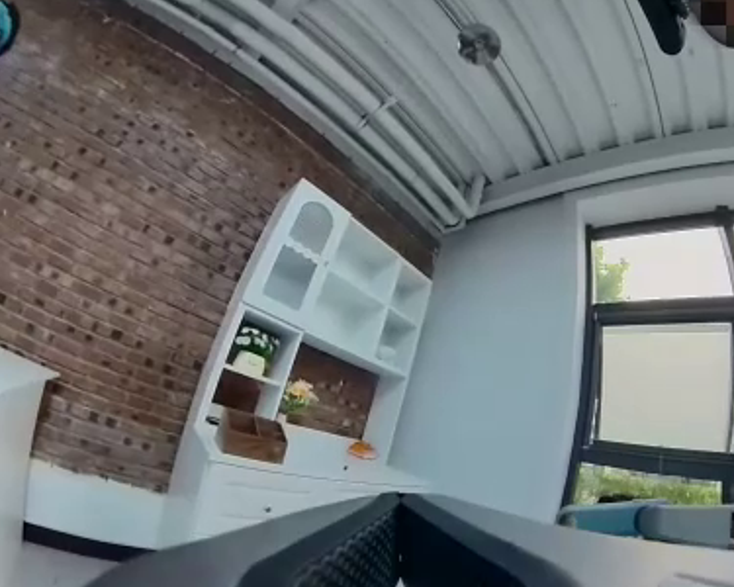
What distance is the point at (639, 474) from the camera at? 97.0 centimeters.
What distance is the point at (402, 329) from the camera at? 183.8 centimeters.
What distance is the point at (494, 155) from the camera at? 206.4 centimeters.
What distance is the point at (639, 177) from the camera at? 146.4 centimeters.
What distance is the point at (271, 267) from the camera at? 124.1 centimeters.
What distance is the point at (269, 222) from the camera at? 151.2 centimeters.
